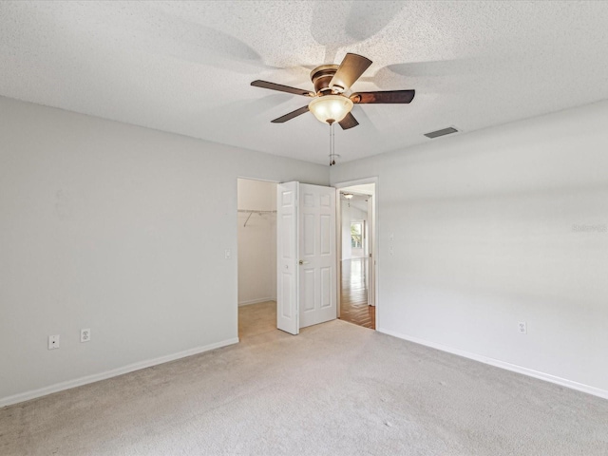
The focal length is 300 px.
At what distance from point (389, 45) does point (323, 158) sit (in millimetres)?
2706

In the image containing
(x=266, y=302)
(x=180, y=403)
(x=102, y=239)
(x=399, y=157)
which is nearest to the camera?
(x=180, y=403)

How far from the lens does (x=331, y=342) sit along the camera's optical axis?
384 cm

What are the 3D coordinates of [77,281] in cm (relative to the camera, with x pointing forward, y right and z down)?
(282, -210, 50)

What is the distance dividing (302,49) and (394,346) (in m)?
3.35

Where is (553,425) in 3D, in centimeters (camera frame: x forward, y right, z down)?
(221, 181, 143)

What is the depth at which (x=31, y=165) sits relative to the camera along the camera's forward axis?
2627 millimetres

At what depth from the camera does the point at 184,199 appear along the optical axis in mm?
3510

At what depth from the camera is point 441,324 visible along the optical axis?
11.9 feet

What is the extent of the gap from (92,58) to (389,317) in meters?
4.09

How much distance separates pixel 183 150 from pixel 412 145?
2.83 metres

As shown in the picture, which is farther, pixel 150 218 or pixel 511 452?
pixel 150 218

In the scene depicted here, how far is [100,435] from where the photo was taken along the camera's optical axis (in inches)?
82.7

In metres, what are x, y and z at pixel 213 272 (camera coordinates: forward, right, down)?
(3.73, -1.11, 0.54)

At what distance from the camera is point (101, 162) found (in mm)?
2977

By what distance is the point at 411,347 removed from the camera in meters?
3.72

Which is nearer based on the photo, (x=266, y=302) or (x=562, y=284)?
(x=562, y=284)

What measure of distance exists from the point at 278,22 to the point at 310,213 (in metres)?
3.01

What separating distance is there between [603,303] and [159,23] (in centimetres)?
389

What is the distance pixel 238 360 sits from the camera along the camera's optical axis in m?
3.32

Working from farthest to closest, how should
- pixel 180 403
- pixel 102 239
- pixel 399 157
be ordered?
pixel 399 157, pixel 102 239, pixel 180 403

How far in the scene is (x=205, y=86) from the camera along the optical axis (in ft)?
7.74

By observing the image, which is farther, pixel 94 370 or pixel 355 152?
pixel 355 152
